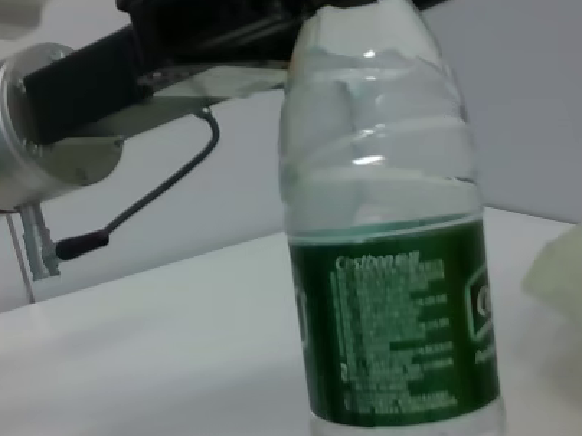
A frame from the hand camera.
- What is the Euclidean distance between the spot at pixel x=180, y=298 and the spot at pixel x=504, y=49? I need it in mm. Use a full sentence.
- The direct distance between the spot at pixel x=180, y=298 and the spot at pixel x=504, y=49 works out to 343 millimeters.
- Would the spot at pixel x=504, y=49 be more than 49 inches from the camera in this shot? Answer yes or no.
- No.
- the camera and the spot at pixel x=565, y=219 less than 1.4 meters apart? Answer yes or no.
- Yes.
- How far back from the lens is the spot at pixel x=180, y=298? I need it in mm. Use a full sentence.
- In this image, the depth of the spot at pixel x=180, y=298 is roughly 719 millimeters.
